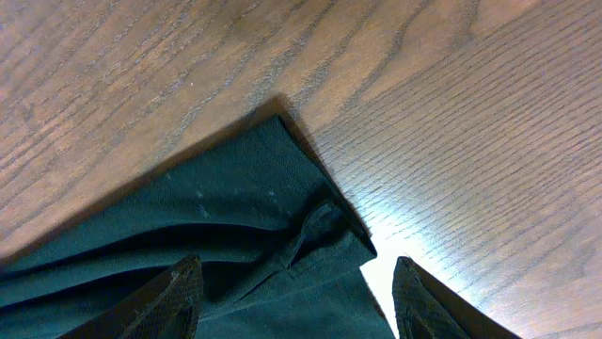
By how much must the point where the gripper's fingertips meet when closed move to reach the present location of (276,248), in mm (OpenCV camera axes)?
(-14, 16, 101)

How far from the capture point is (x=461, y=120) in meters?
0.177

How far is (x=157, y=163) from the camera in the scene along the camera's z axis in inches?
7.68

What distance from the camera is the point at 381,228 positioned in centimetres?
20.2

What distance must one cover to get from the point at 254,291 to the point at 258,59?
0.144 meters

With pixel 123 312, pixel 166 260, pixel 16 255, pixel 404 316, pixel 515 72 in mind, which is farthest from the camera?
pixel 16 255

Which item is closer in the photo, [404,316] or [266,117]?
[404,316]

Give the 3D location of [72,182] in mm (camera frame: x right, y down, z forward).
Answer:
(-150, 9, 202)

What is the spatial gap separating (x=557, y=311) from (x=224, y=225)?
0.793 feet

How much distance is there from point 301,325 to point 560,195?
0.638 ft

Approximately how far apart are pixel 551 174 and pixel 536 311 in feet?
0.343

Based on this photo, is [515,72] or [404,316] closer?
[404,316]

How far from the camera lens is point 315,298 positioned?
22.1cm

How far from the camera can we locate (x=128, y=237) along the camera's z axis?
0.206 m

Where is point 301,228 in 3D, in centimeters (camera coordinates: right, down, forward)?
(0.2, 3.8, 19.3)

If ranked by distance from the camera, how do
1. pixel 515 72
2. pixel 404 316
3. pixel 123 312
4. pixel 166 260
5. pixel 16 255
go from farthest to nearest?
pixel 16 255 > pixel 166 260 > pixel 515 72 > pixel 404 316 > pixel 123 312

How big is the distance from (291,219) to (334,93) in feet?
0.273

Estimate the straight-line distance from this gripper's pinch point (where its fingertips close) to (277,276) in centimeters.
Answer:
10.7

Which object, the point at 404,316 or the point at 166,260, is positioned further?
the point at 166,260

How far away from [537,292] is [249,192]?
211mm

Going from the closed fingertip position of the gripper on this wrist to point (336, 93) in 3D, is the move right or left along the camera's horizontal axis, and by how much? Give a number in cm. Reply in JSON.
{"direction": "right", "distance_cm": 2.2}

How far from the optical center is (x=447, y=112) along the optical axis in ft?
0.576

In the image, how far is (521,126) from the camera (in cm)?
17.6

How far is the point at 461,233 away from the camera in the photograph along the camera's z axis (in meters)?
0.200

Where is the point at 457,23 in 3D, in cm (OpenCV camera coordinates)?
(8.5, -7.7, 16.1)

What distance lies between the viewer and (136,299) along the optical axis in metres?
0.065

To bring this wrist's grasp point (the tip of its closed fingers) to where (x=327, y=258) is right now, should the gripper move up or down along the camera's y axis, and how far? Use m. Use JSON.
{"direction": "down", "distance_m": 0.023}
